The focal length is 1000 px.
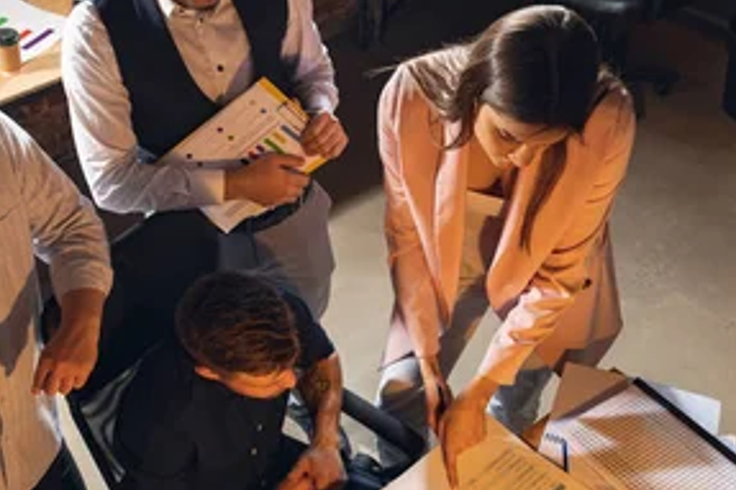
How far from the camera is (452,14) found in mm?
4595

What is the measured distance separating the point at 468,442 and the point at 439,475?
0.09 meters

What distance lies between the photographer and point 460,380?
299 centimetres

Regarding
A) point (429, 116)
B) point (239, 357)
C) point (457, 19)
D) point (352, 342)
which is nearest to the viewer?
point (239, 357)

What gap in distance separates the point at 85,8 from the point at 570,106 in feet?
3.14

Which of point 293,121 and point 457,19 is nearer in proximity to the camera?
point 293,121

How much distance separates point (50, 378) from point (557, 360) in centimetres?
113

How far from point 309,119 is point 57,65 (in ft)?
3.35

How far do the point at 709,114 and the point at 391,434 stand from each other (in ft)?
8.22

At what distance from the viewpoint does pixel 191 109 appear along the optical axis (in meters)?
2.08

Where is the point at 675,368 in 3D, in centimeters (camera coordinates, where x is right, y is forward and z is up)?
(90, 303, -37)

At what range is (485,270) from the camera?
2132 mm

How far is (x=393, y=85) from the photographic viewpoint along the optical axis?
1937 millimetres

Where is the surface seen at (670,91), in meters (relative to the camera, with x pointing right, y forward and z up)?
(1.18, 4.14, 0.59)

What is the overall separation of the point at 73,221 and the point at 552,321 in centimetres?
96

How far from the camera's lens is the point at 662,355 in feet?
10.1

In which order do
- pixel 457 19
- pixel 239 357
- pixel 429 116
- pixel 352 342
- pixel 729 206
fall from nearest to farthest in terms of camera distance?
1. pixel 239 357
2. pixel 429 116
3. pixel 352 342
4. pixel 729 206
5. pixel 457 19

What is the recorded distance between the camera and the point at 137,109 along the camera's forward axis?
6.69ft

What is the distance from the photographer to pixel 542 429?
1.85 metres

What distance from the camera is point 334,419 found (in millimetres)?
1993

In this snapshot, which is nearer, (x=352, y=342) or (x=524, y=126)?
(x=524, y=126)

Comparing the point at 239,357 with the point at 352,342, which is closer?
the point at 239,357

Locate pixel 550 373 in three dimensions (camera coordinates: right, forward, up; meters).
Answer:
(0.42, 2.35, -0.30)
